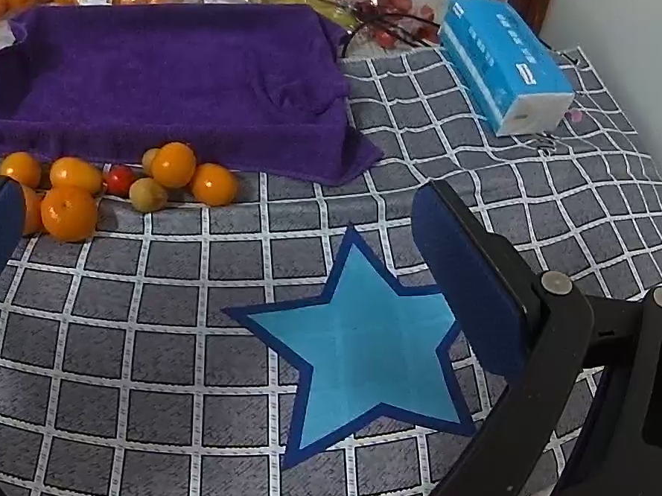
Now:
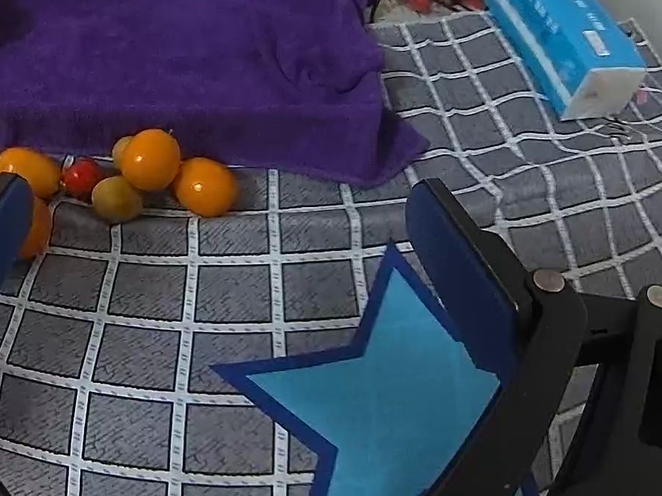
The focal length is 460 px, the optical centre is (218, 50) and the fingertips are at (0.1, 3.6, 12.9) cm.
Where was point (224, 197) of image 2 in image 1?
[228, 192]
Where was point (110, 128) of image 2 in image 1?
[139, 142]
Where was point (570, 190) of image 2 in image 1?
[495, 189]
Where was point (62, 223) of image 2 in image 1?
[105, 214]
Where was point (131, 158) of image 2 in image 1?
[159, 164]
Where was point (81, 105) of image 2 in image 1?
[115, 124]
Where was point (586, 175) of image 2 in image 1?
[509, 178]
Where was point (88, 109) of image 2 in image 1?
[122, 128]
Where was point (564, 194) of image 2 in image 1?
[489, 192]
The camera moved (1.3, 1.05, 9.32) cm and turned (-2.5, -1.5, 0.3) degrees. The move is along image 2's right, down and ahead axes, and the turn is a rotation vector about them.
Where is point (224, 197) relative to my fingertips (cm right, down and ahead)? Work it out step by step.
In image 1: (228, 192)
Lens distortion: small
Without the rotation = (228, 192) rotated by (2.5, 1.5, -0.3) degrees = (241, 170)
Parallax in y = 170 − 197 = -27 px
Pixels from centre = 170 − 50 = 120 px
Depth = (focal length × move down − pixels from centre × move ahead) / parallax = (460 × 1.05 − 120 × 9.32) / (-27) = (483 − 1118.4) / (-27) = -635.4 / (-27) = 23.5 cm
Right of the camera ≈ 0.3 cm
Down from the camera ≈ 7.8 cm
From the fingertips = (right, down, depth) − fingertips = (0.3, 7.8, 23.5) − (0.1, 3.6, 12.9) = (0.2, 4.2, 10.6) cm
Would closing now pinch that exact spot? no
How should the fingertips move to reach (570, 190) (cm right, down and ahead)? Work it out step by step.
In image 1: (495, 189)
Lens distortion: too large to triangulate
Estimated depth ≈ 20.9 cm
Right of the camera ≈ 21.5 cm
Down from the camera ≈ 8.5 cm
From the fingertips = (right, down, depth) − fingertips = (21.5, 8.5, 20.9) − (0.1, 3.6, 12.9) = (21.4, 4.9, 8.0) cm
Would closing now pinch that exact spot? no
